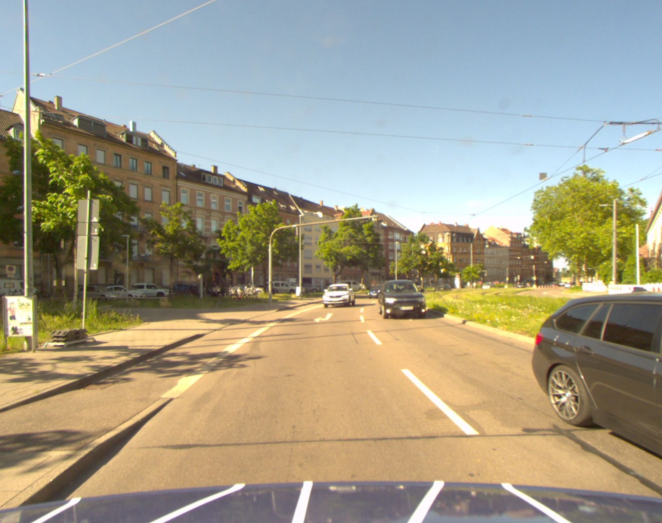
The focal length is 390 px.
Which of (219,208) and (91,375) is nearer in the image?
(91,375)

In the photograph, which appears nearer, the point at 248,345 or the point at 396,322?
the point at 248,345

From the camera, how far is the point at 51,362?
7.77 metres

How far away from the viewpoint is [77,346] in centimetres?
922

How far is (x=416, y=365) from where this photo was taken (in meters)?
7.68

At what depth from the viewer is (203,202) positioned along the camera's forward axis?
56.0 metres

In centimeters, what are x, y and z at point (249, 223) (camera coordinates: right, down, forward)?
(-888, -392, 4128)

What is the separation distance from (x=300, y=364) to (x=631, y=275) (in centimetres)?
4182

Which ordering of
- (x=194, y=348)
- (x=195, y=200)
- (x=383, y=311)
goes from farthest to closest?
(x=195, y=200) → (x=383, y=311) → (x=194, y=348)

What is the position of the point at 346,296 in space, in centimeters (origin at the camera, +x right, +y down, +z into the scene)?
(101, 254, 2738)

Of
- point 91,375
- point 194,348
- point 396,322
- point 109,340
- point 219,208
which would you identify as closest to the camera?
point 91,375

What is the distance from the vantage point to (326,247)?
59483 mm

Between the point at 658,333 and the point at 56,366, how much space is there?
9403mm

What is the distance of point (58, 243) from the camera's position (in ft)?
88.5

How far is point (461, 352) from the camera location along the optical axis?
29.6 feet

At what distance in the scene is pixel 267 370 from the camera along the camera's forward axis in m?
7.58

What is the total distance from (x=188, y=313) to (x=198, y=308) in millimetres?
2755

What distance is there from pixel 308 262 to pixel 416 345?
6577 cm

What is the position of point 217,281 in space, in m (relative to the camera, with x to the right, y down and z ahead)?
(-17.34, 3.16, 57.43)

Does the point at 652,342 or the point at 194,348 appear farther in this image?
the point at 194,348

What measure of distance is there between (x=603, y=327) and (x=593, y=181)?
60518 mm

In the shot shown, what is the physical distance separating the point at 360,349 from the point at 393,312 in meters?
6.99

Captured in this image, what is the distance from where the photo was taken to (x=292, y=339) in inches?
468
